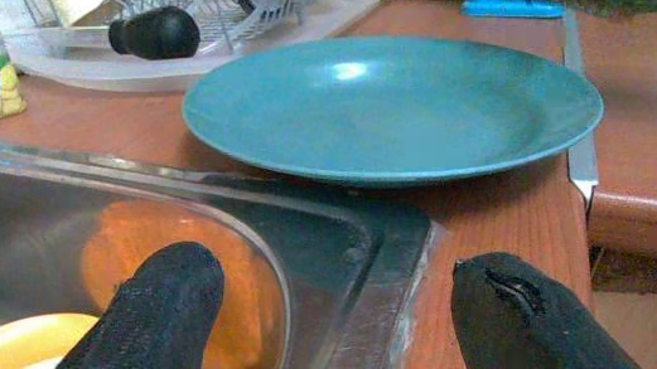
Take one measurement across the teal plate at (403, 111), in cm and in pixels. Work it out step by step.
Physical span: about 22.6 cm
Endpoints: (183, 111), (602, 111)
Span in the image = 602 - 183 = 419 px
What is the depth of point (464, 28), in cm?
57.1
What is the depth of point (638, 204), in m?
0.265
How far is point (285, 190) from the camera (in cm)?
27.2
